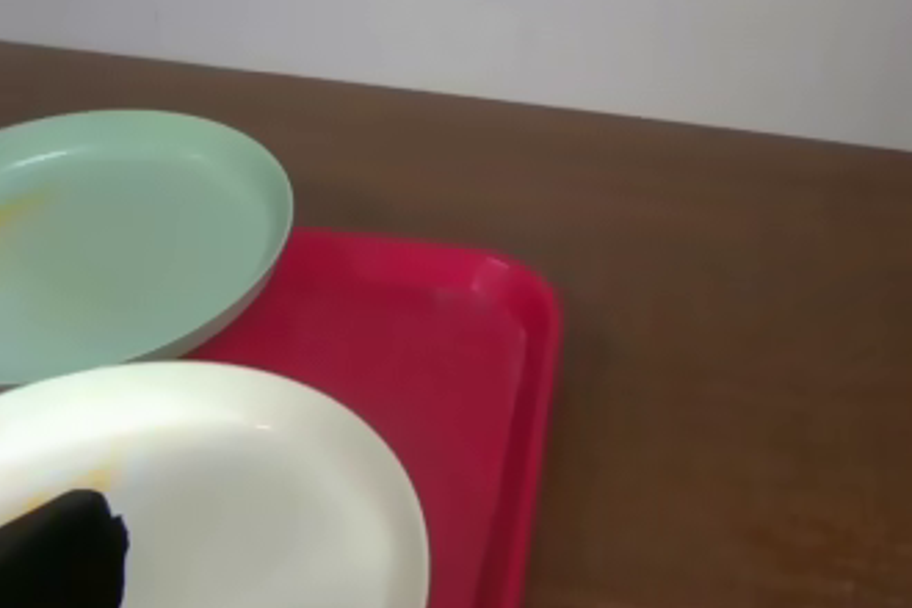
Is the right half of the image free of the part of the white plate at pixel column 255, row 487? Yes
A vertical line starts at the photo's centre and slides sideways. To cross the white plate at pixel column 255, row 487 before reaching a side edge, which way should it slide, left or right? Left
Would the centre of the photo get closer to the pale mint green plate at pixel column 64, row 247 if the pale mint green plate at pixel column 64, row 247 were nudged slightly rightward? Yes
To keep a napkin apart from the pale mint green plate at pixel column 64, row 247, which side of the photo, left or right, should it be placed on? Right
